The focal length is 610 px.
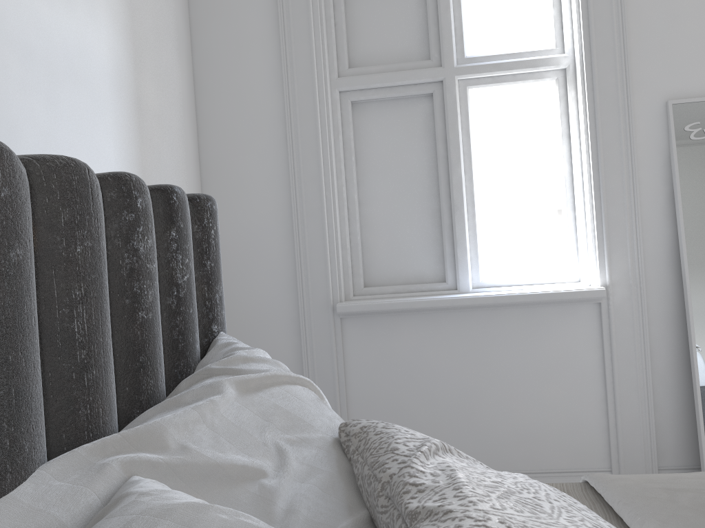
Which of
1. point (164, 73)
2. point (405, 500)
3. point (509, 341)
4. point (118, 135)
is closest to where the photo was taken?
point (405, 500)

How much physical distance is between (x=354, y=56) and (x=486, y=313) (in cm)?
129

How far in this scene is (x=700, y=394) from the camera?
2.36 meters

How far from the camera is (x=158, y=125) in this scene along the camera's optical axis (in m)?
2.29

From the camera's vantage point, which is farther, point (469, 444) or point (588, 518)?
point (469, 444)

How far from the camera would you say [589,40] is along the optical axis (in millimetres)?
2482

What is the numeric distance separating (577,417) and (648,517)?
1.65 metres

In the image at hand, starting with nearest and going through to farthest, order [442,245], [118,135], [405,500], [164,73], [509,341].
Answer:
[405,500] < [118,135] < [164,73] < [509,341] < [442,245]

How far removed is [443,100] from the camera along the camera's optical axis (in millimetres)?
2661

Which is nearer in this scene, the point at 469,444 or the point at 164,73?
the point at 164,73

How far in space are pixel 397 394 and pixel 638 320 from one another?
1027 mm

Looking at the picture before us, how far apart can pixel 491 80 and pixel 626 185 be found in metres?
0.72

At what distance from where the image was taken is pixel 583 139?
253 centimetres

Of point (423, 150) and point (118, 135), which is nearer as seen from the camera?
point (118, 135)

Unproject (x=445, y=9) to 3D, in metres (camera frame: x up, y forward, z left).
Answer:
(1.09, 2.63, -0.40)

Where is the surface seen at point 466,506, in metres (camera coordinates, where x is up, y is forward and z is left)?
(-0.26, 0.65, -0.12)

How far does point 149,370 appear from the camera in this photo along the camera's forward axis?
96 centimetres

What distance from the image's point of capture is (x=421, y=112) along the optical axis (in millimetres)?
2728

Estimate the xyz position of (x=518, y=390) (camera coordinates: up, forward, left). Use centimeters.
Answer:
(-54, 255, -69)

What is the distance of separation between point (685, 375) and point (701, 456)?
31cm

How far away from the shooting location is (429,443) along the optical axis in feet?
2.91

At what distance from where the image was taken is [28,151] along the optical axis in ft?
4.96

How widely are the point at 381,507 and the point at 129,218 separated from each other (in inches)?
22.2
